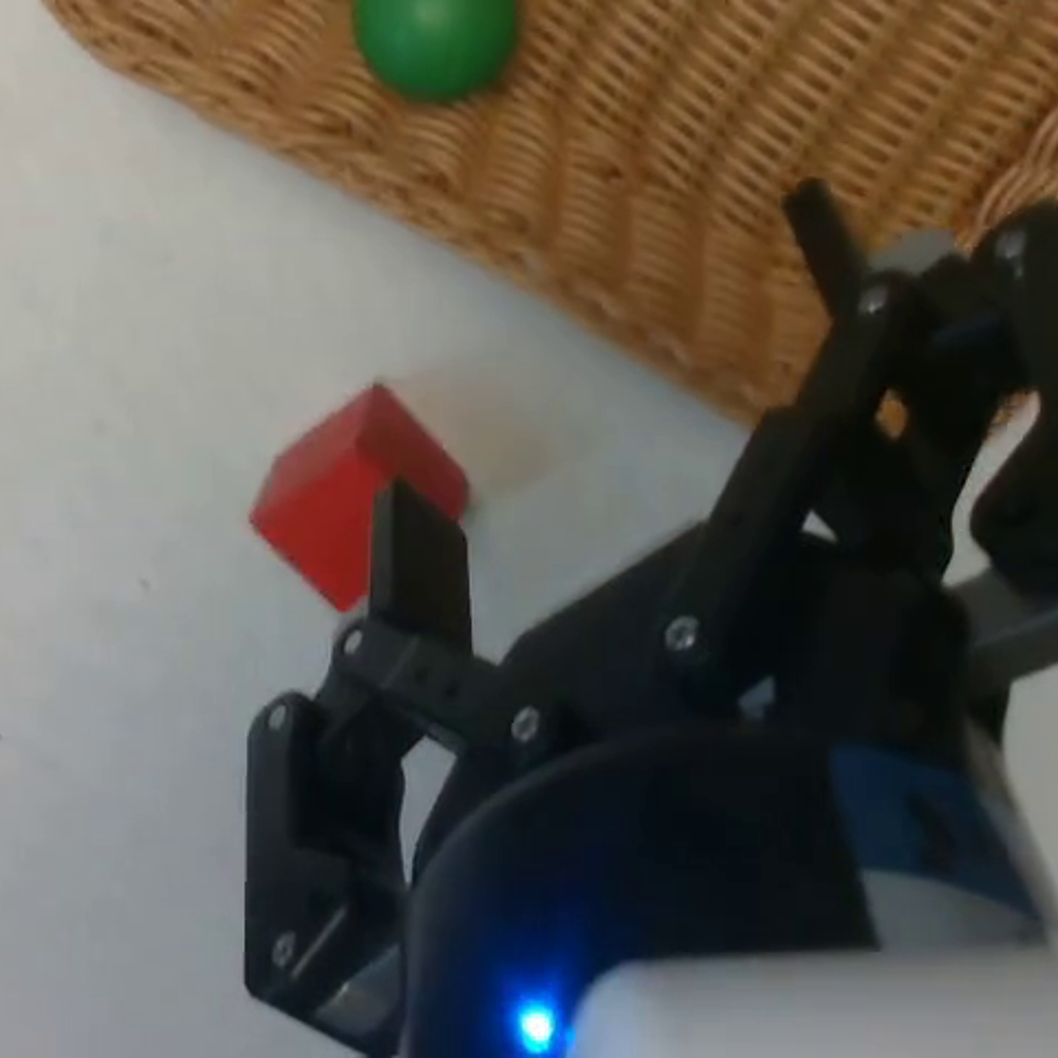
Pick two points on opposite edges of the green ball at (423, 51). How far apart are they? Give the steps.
True span: about 4.0 cm
Edge pixels: (362, 51), (512, 51)
Apparent span = 512 - 362 = 150 px
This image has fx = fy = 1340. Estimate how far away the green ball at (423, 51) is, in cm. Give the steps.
Depth = focal length * true span / apparent span = 1340 * 4.0 / 150 = 35.7 cm
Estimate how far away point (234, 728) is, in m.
0.55
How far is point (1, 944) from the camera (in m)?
0.65
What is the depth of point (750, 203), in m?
0.40
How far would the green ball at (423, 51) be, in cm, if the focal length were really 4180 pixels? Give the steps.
Depth = focal length * true span / apparent span = 4180 * 4.0 / 150 = 111.5 cm
